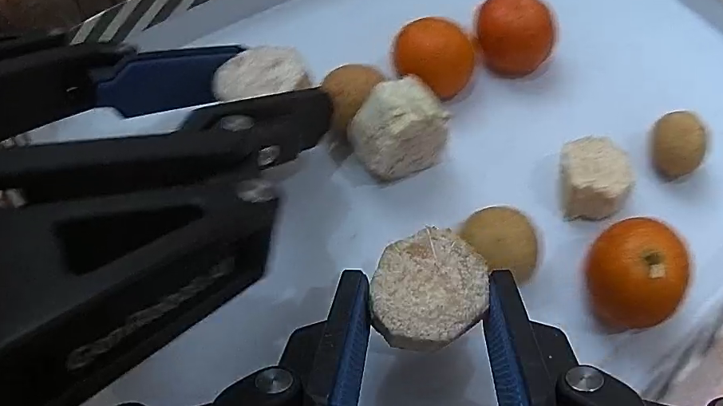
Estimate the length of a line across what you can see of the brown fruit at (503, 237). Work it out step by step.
Physical size ≈ 2.4 cm
Edge pixels: (477, 209), (535, 272)
Size in the image = sqrt((535 - 477)^2 + (272 - 209)^2) = 86 px
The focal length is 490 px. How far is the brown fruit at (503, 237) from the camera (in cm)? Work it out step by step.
Distance from the camera = focal length * physical size / size in the image = 490 * 2.4 / 86 = 13.7 cm
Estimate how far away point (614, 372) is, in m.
0.13
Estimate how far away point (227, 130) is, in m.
0.10
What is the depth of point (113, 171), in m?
0.07
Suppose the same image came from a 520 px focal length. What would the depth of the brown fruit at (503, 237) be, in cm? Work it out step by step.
Distance from the camera = focal length * physical size / size in the image = 520 * 2.4 / 86 = 14.5 cm
